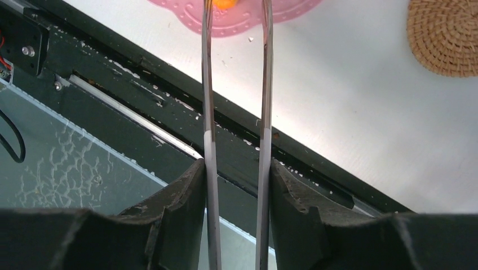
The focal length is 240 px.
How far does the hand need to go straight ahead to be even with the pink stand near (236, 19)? Measured along the approach axis, the fingertips are short of the pink stand near (236, 19) by 16.0 cm.
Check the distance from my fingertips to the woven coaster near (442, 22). The gap from the gripper tips to the woven coaster near (442, 22) is around 21.5 cm.
